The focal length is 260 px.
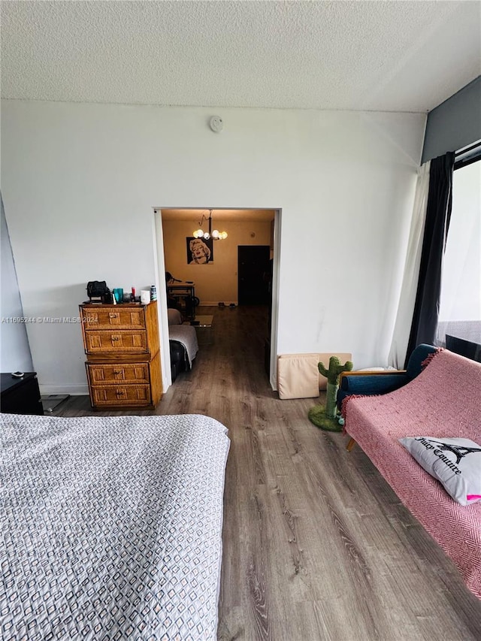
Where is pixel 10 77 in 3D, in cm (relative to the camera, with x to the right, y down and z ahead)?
(-187, -198, 210)

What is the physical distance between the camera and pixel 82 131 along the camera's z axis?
250cm

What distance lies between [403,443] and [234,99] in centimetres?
307

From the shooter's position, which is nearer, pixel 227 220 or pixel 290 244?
pixel 290 244

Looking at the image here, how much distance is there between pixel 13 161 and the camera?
2512mm

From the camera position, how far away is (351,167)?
8.80 feet

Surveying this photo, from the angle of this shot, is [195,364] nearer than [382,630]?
No

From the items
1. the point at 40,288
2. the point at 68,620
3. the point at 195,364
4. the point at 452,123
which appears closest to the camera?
the point at 68,620

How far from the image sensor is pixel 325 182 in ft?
8.85

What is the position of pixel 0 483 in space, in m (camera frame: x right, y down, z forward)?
(-1.00, 0.68, 1.08)

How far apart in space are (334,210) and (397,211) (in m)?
0.70

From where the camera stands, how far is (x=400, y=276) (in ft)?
9.64

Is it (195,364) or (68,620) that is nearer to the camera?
(68,620)

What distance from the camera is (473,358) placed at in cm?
220

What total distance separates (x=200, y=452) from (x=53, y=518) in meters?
0.61

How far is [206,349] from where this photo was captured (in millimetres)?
4586

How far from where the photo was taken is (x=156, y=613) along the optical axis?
69cm

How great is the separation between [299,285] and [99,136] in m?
2.51

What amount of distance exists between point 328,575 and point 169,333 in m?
2.95

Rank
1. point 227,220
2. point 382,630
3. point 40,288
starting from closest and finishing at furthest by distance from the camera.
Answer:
point 382,630
point 40,288
point 227,220

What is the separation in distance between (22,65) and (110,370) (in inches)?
99.6

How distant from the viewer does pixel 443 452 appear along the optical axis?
1362mm

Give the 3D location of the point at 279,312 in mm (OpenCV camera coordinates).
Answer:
(452, -86, 2959)
